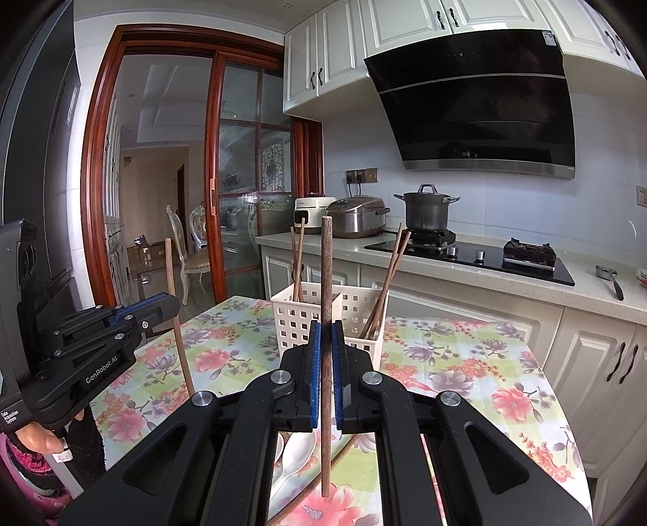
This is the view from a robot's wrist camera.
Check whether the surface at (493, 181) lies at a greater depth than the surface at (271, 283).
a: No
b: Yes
a
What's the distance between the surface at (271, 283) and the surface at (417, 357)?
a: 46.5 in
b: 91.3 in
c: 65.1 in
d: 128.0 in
a
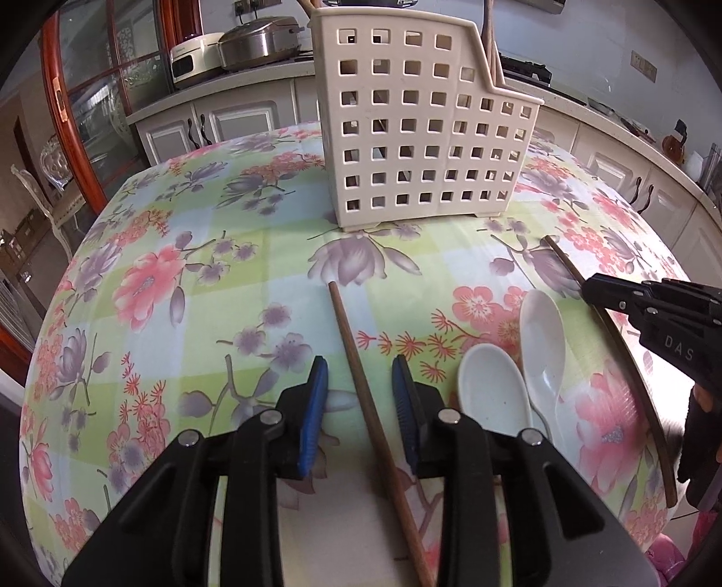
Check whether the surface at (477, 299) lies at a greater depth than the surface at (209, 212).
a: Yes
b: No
b
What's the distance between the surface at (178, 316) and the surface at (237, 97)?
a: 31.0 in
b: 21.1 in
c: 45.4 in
a
